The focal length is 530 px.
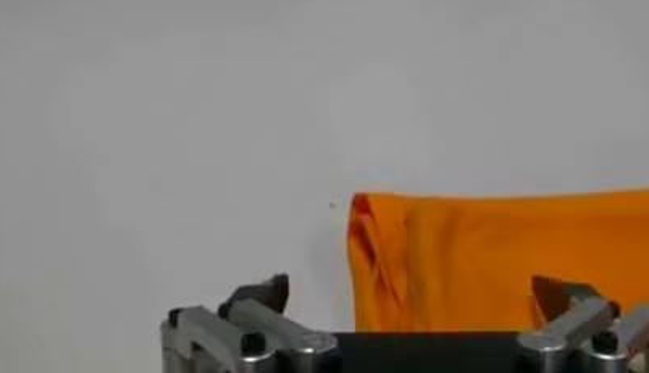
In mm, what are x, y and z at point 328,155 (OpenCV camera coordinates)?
(3, -19, 334)

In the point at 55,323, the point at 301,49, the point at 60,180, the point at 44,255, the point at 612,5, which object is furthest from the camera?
the point at 612,5

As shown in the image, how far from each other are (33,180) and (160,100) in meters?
0.10

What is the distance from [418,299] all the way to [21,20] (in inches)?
16.16

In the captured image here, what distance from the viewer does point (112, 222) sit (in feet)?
0.96

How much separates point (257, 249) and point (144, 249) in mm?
56

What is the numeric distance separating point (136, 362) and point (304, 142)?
163 millimetres

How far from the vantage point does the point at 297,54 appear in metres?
0.43

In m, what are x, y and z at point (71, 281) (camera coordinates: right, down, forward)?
(-0.116, 0.044, 0.263)

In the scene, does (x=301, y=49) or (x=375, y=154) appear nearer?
(x=375, y=154)

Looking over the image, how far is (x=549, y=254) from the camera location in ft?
0.88

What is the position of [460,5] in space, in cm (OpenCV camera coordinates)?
(13.7, -18.1, 51.1)

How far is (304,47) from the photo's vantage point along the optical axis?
0.44 m

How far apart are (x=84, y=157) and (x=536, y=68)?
0.34 meters

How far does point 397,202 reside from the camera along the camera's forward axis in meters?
0.28

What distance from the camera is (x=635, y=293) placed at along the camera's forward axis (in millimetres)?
249

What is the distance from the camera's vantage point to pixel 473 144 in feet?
1.13

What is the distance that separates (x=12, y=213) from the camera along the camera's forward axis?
0.972 feet

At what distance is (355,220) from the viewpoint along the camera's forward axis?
0.28 m

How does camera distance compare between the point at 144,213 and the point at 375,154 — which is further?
the point at 375,154

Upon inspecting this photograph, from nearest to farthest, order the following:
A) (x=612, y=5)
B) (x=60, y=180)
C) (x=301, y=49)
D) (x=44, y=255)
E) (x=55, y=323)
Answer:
(x=55, y=323), (x=44, y=255), (x=60, y=180), (x=301, y=49), (x=612, y=5)

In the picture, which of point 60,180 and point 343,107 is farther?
point 343,107
